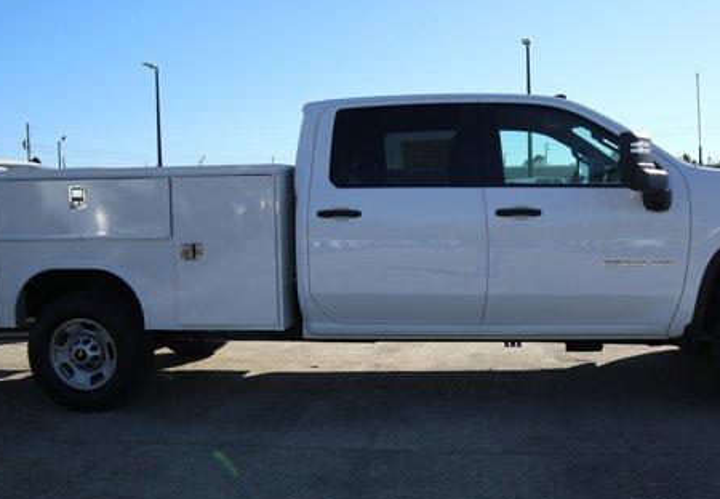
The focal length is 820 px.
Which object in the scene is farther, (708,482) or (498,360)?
(498,360)

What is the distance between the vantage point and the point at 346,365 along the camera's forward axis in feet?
23.7

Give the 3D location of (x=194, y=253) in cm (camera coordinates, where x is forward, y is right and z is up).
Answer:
(567, -113, -3)

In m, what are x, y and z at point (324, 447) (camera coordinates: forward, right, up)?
(4.95, -0.22, -1.20)

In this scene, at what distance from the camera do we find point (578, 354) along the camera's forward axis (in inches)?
291

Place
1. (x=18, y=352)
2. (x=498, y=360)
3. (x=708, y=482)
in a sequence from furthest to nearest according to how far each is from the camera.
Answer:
(x=18, y=352) > (x=498, y=360) > (x=708, y=482)

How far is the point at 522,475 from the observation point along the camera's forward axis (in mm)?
4301

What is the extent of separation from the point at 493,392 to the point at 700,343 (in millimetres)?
1528

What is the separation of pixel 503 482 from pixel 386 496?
626mm

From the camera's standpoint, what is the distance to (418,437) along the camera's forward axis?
5.05 m

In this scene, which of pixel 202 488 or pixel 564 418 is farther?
pixel 564 418

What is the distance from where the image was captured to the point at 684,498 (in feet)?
12.8

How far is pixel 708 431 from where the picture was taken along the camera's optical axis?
16.2 feet

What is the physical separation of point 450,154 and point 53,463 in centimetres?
310

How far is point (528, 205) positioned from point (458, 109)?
84 cm

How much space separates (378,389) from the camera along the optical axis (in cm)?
630

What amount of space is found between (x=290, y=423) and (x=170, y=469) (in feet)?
3.39

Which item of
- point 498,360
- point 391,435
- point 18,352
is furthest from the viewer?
point 18,352

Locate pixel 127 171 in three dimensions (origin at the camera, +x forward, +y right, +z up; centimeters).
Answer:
(568, -158, 53)

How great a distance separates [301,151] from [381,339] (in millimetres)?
1419

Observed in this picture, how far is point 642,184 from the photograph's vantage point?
16.3 feet

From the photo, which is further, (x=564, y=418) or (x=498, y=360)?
(x=498, y=360)

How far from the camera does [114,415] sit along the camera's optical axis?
586 cm
